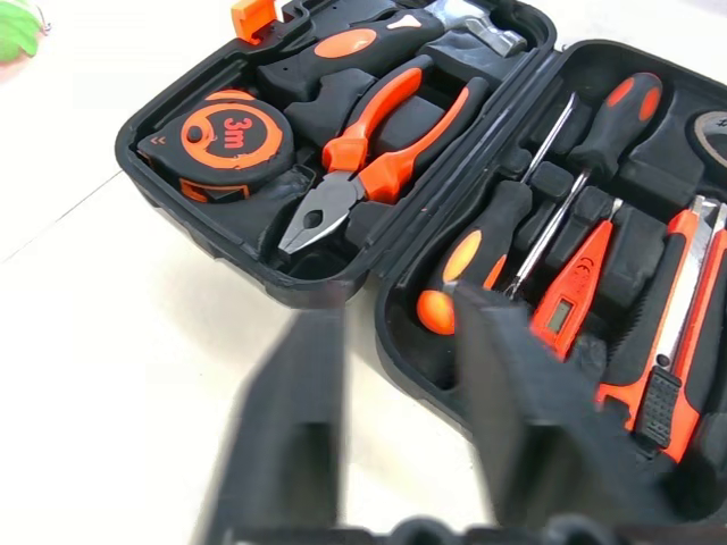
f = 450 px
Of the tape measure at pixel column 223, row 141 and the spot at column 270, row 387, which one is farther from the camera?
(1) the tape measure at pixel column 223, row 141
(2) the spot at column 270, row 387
1

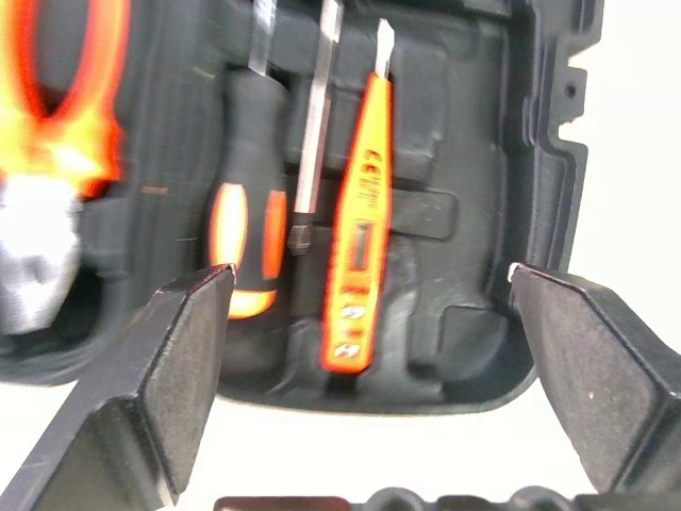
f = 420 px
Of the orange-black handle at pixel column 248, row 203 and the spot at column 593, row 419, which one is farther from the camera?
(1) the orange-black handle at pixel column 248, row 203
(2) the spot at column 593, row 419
1

